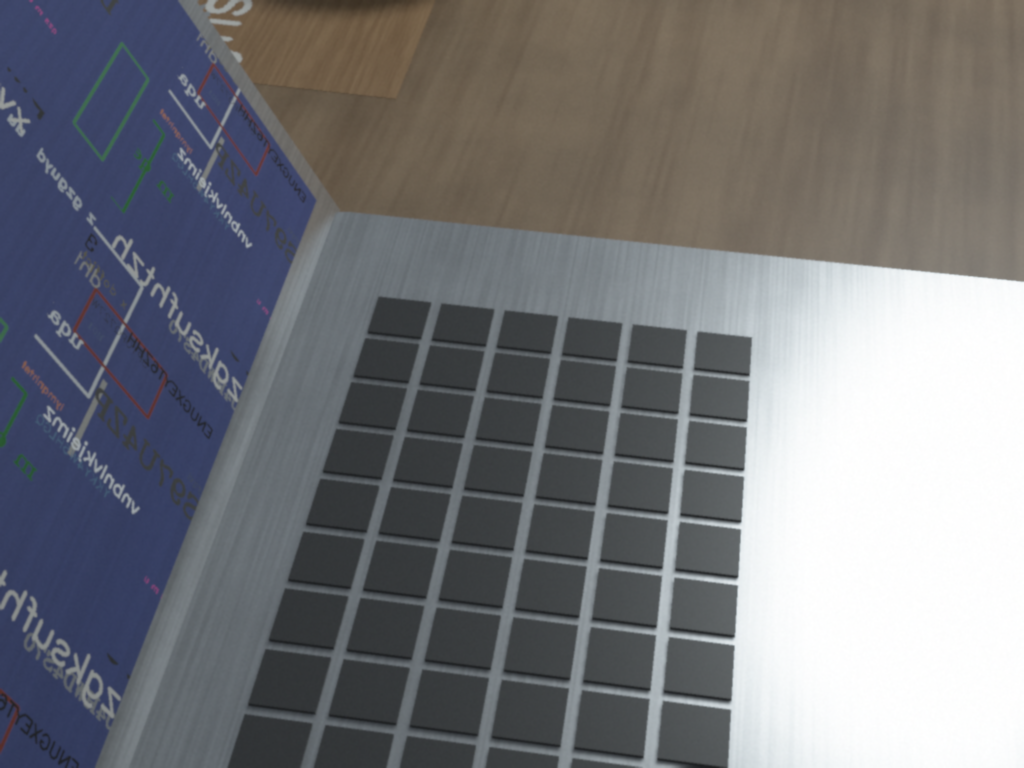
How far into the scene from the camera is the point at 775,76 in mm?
604

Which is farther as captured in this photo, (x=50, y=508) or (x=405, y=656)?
(x=405, y=656)

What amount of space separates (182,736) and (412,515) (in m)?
0.08

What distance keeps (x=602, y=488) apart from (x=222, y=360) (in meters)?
0.11

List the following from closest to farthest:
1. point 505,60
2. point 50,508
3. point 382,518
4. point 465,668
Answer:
1. point 50,508
2. point 465,668
3. point 382,518
4. point 505,60

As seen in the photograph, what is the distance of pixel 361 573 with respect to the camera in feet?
1.34

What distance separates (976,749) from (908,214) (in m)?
0.22

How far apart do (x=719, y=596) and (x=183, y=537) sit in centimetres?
13.3

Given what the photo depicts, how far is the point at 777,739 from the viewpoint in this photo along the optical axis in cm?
37.5

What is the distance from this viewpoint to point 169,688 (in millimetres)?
382

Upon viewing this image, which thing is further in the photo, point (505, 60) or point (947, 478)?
point (505, 60)

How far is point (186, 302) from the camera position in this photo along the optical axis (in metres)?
0.43

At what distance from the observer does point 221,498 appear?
42.3 cm

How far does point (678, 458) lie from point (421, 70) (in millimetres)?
225

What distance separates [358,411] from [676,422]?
0.09m

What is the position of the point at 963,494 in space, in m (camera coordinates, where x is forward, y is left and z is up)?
(0.433, -0.120, -0.029)

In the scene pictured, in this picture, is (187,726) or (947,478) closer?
(187,726)

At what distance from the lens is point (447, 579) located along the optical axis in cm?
40.7

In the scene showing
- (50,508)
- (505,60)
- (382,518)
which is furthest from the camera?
(505,60)

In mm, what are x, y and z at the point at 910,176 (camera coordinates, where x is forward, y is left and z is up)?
(559, -136, 71)

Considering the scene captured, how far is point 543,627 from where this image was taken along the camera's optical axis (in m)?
0.40

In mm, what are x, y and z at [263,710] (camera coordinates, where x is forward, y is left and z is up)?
(378, 57, -76)

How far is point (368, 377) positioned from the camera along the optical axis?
46.1 cm
